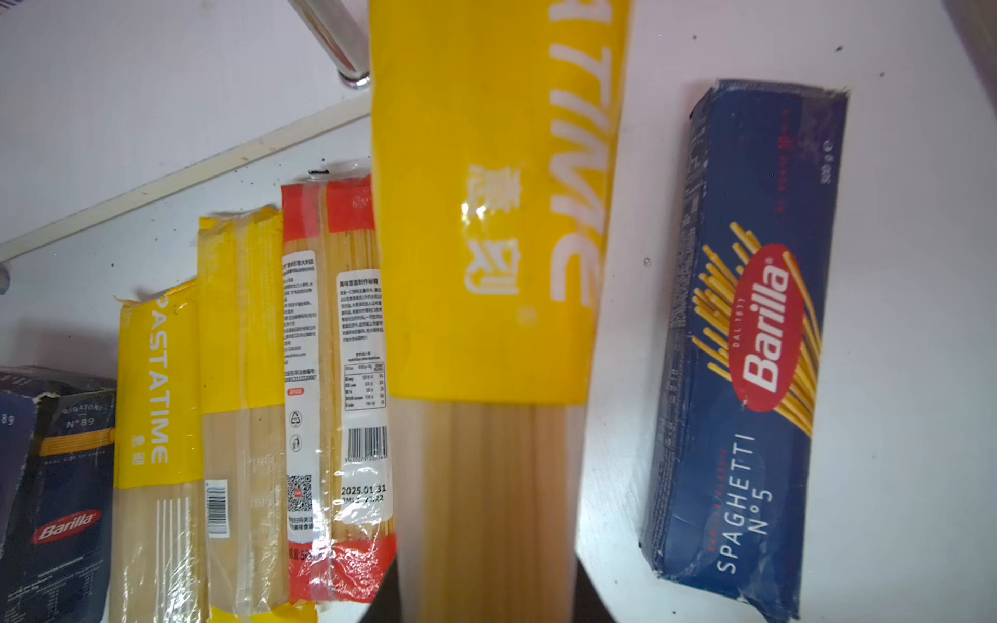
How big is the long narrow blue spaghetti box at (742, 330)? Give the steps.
True size ~ 26.5 cm
Opposite edges: (718, 593), (766, 82)
Size in the image = sqrt((766 - 718)**2 + (593 - 82)**2) = 513 px
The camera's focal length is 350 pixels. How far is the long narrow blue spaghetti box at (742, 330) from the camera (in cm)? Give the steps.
Depth = focal length * true size / size in the image = 350 * 26.5 / 513 = 18.1 cm
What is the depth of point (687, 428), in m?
0.194
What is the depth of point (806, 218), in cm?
18.7
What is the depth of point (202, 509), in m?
0.274
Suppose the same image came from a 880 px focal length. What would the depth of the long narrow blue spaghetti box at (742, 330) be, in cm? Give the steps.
Depth = focal length * true size / size in the image = 880 * 26.5 / 513 = 45.5 cm
